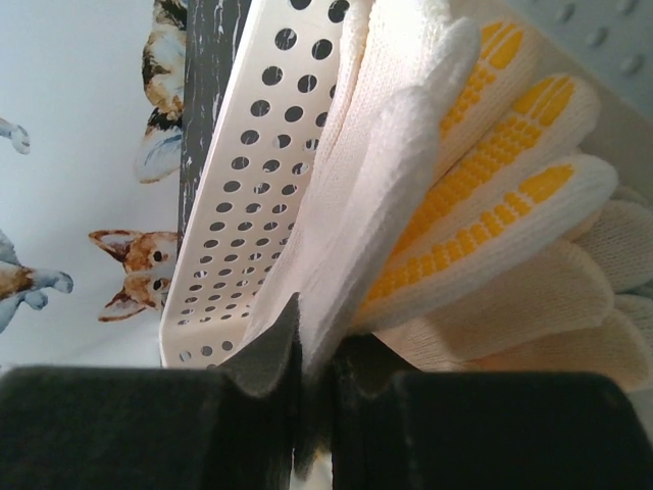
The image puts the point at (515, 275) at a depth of 116 millimetres.
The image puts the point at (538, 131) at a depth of 100 millimetres.
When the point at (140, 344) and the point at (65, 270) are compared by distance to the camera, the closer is the point at (65, 270).
